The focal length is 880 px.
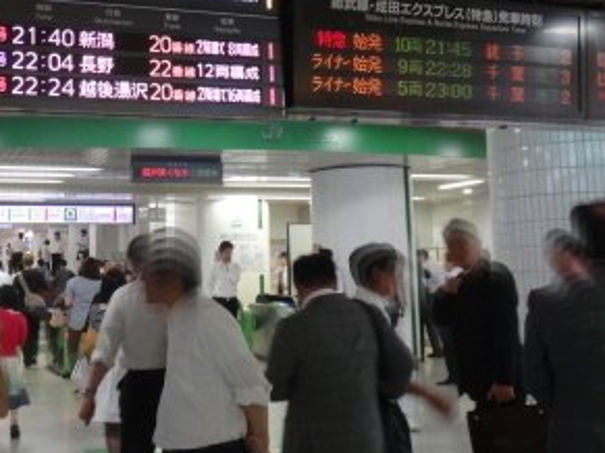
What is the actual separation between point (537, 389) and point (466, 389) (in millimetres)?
1506

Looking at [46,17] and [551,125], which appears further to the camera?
[551,125]

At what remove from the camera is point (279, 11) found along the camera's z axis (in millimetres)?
4377

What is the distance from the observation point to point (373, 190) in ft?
41.4

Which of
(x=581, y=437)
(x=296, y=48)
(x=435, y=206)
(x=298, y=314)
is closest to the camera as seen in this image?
(x=581, y=437)

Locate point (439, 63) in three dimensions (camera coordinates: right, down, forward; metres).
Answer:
(0.71, -0.85, 4.61)

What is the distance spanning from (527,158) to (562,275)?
3.15 meters

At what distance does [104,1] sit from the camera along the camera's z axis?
13.0ft

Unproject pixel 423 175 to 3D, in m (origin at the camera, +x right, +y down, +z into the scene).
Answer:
(2.16, -0.94, 16.16)

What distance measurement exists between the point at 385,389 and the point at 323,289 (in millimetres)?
463

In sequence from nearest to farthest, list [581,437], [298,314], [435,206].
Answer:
[581,437]
[298,314]
[435,206]

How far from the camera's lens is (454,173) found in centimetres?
1591

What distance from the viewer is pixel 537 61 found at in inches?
192

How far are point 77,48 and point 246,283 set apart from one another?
14.9 meters

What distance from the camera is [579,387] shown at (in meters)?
2.76

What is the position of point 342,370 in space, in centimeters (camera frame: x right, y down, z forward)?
(14, 53, 332)

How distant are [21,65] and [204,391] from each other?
172 centimetres

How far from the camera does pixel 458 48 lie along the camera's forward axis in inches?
184

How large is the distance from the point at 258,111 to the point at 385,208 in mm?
8491

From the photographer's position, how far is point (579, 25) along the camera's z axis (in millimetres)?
5018

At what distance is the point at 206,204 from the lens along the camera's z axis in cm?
1835

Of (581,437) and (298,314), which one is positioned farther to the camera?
(298,314)

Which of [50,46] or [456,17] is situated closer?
[50,46]
